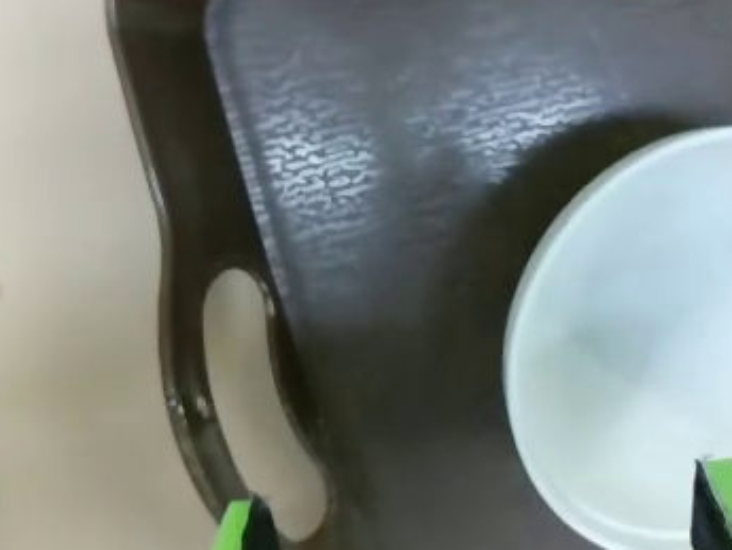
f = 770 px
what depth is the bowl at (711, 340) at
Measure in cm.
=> Its depth is about 21.2 cm.
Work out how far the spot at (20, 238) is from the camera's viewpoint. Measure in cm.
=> About 20.7 cm from the camera.
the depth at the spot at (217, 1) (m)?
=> 0.198 m, roughly.
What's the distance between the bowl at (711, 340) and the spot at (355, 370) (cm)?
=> That's roughly 10.7 cm.
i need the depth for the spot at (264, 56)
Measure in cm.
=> I'd say 20.3 cm.
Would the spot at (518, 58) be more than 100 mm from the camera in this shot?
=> Yes
